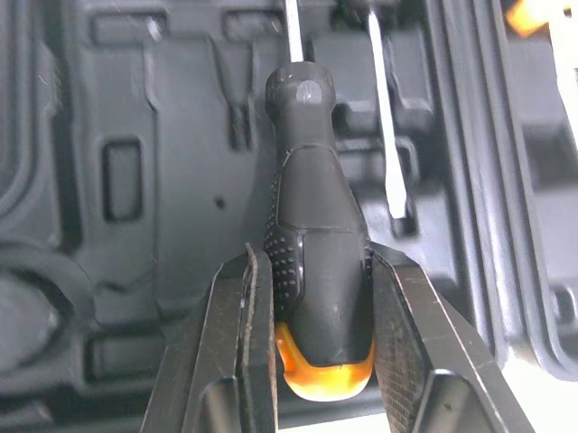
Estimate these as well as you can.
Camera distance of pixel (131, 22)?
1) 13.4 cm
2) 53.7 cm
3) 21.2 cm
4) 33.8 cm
1) 13.4 cm

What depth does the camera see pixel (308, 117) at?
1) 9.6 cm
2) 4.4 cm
1) 9.6 cm

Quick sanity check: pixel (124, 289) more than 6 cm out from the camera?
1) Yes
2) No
1) Yes

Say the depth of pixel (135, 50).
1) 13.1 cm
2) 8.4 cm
1) 13.1 cm

